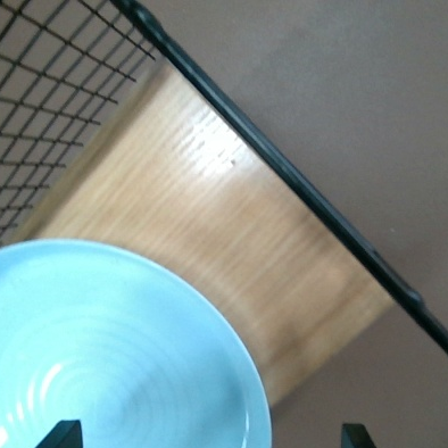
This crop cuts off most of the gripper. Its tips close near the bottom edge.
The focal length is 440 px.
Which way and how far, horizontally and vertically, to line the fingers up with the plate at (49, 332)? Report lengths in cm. left 8.8 cm, then up 2.3 cm
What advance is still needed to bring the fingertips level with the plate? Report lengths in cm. 6.3 cm
